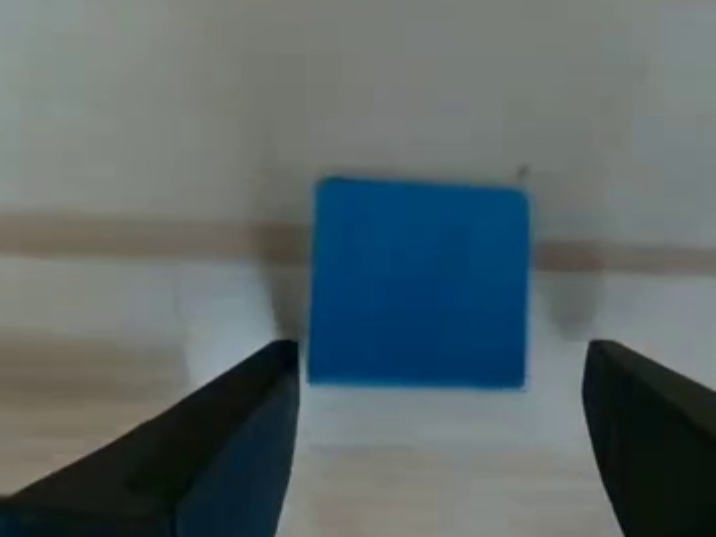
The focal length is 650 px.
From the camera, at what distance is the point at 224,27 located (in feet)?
0.247

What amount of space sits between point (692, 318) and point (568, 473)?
0.046 m

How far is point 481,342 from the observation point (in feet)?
0.289

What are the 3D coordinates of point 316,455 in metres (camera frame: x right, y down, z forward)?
(-0.008, 0.037, 0.129)

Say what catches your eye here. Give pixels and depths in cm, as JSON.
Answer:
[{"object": "blue cube", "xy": [419, 284], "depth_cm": 8.8}]

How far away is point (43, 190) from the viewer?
89 mm

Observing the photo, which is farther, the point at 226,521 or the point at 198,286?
the point at 198,286

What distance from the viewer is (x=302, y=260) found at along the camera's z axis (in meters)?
0.097

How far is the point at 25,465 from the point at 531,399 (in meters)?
0.098

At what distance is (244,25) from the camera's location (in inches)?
2.96

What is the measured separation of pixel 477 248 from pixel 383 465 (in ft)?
0.204

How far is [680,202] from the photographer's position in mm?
92

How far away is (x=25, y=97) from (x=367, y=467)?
9.1cm

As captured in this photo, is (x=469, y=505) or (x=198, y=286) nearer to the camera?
(x=198, y=286)

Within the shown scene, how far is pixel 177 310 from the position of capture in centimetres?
10.3

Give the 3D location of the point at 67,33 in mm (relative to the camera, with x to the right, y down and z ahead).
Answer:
(-33, -27, 75)

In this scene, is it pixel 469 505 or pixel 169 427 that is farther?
pixel 469 505

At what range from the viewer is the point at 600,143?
3.39 inches
